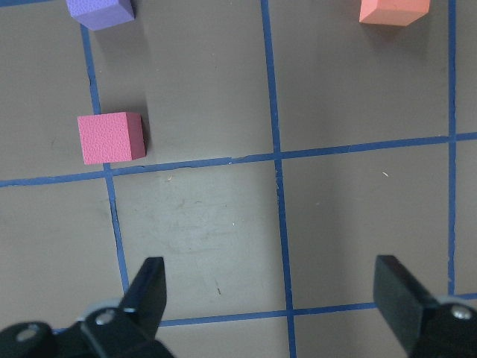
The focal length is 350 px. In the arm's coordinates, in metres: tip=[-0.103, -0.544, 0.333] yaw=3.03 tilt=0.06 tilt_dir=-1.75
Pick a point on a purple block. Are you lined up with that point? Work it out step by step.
Purple block: at (97, 14)
Going straight down, the gripper lands at: (257, 171)
Gap right in the picture ~ -0.188 m
Gap up in the picture ~ 0.197 m
Picture right, in the arm's axes = (cos(yaw), sin(yaw)) = (cos(3.03), sin(3.03)) = (-0.994, 0.111)
Picture up, in the arm's axes = (-sin(yaw), cos(yaw)) = (-0.111, -0.994)
Move = gap right * picture right + gap up * picture up = -0.188 * (-0.994, 0.111) + 0.197 * (-0.111, -0.994) = (0.165, -0.217) m
New position = tip + move = (-0.103, -0.544) + (0.165, -0.217) = (0.062, -0.761) m
Distance to move = sqrt(0.165**2 + (-0.217)**2) = 0.273 m
Lined up (within 0.02 m)? 0.273 >= 0.02, so no
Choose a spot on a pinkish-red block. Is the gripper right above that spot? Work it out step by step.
Pinkish-red block: at (112, 136)
Going straight down, the gripper lands at: (257, 171)
Gap right in the picture ~ -0.176 m
Gap up in the picture ~ 0.054 m
Picture right, in the arm's axes = (cos(yaw), sin(yaw)) = (cos(3.03), sin(3.03)) = (-0.994, 0.111)
Picture up, in the arm's axes = (-sin(yaw), cos(yaw)) = (-0.111, -0.994)
Move = gap right * picture right + gap up * picture up = -0.176 * (-0.994, 0.111) + 0.054 * (-0.111, -0.994) = (0.169, -0.073) m
New position = tip + move = (-0.103, -0.544) + (0.169, -0.073) = (0.066, -0.617) m
Distance to move = sqrt(0.169**2 + (-0.073)**2) = 0.184 m
Lined up (within 0.02 m)? 0.184 >= 0.02, so no
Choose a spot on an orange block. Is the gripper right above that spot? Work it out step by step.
Orange block: at (399, 13)
Going straight down, the gripper lands at: (257, 171)
Gap right in the picture ~ 0.168 m
Gap up in the picture ~ 0.190 m
Picture right, in the arm's axes = (cos(yaw), sin(yaw)) = (cos(3.03), sin(3.03)) = (-0.994, 0.111)
Picture up, in the arm's axes = (-sin(yaw), cos(yaw)) = (-0.111, -0.994)
Move = gap right * picture right + gap up * picture up = 0.168 * (-0.994, 0.111) + 0.190 * (-0.111, -0.994) = (-0.188, -0.170) m
New position = tip + move = (-0.103, -0.544) + (-0.188, -0.170) = (-0.291, -0.714) m
Distance to move = sqrt((-0.188)**2 + (-0.170)**2) = 0.253 m
Lined up (within 0.02 m)? 0.253 >= 0.02, so no
